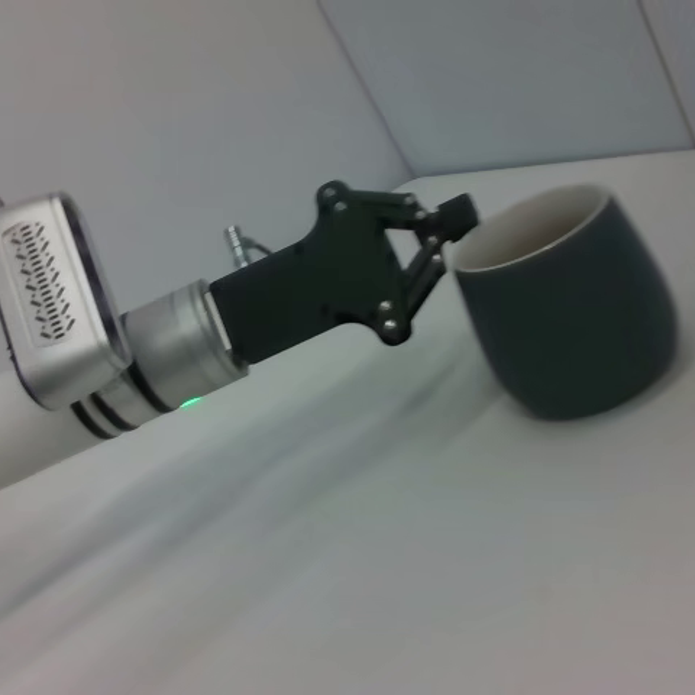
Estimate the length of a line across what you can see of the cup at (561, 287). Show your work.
Real span ≈ 11.1 cm
Opposite edges: (523, 200), (614, 407)
Span in the image = √((614 − 523)² + (407 − 200)²) = 226 px
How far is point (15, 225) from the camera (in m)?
0.387
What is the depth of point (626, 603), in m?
0.307
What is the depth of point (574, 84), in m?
0.668
